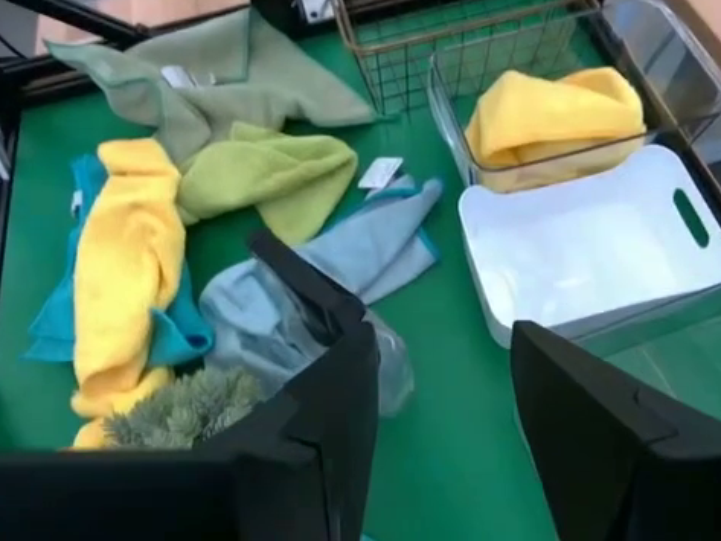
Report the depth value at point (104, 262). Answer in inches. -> Along the camera's viewing axis, point (104, 262) is 18.6 in out.
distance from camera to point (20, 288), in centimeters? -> From the viewpoint of this photo, point (20, 288) is 55.5 cm away.
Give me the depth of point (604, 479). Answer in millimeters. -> Looking through the camera, point (604, 479) is about 65 mm away.
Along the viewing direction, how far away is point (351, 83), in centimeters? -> From where the picture was taken, point (351, 83) is about 61.1 cm away.
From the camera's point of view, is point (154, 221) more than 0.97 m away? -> No.
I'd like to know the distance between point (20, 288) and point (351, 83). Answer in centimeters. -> A straight line from point (20, 288) to point (351, 83) would be 43.8 cm long.
